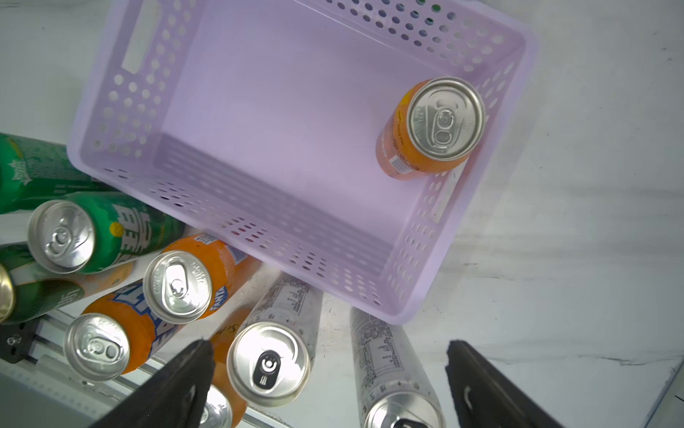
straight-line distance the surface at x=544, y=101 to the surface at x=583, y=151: 69 millimeters
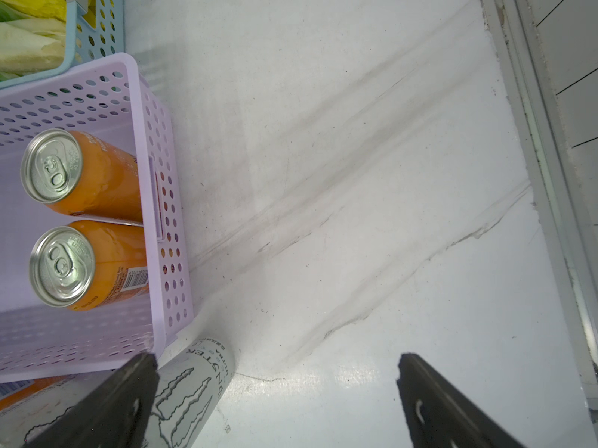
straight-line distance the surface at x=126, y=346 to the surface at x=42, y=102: 249 millimeters
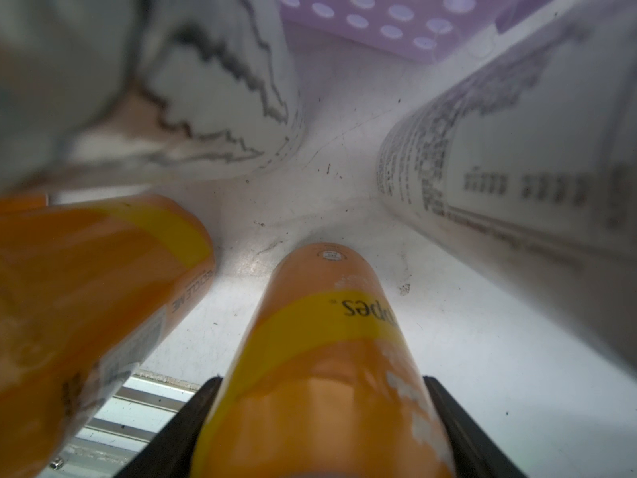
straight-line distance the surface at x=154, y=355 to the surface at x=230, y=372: 139 millimeters
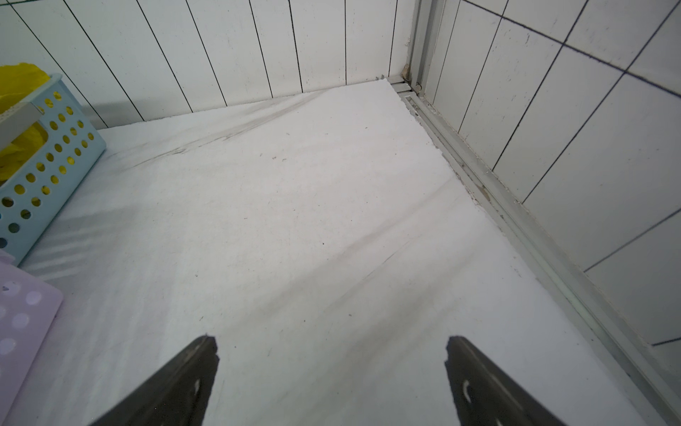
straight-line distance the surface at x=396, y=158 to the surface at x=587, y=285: 188 millimeters
